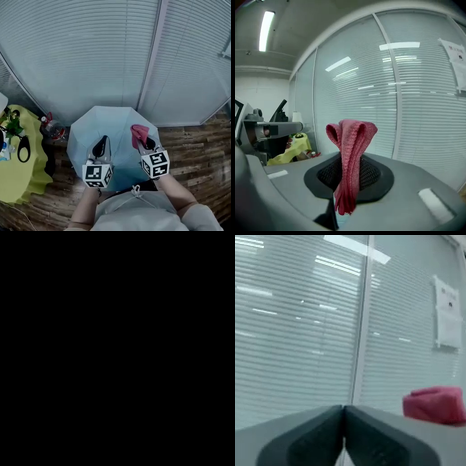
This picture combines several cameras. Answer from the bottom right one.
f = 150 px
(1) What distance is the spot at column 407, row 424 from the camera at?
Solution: Roughly 3.2 in.
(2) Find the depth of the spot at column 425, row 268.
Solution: Roughly 37.3 in.
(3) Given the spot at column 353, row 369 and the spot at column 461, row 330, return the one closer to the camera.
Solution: The spot at column 353, row 369.
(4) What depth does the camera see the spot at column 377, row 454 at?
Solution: Roughly 3.1 in.
